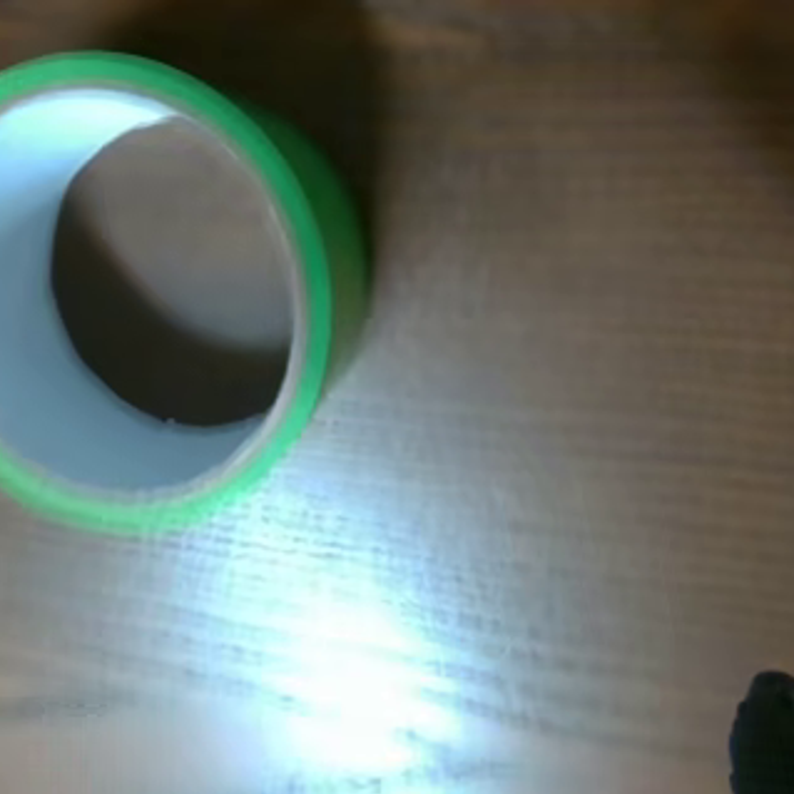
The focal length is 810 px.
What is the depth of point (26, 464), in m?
0.17
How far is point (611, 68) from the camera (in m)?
0.17
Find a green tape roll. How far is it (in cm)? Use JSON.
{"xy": [123, 471], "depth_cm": 17.9}
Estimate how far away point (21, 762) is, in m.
0.25
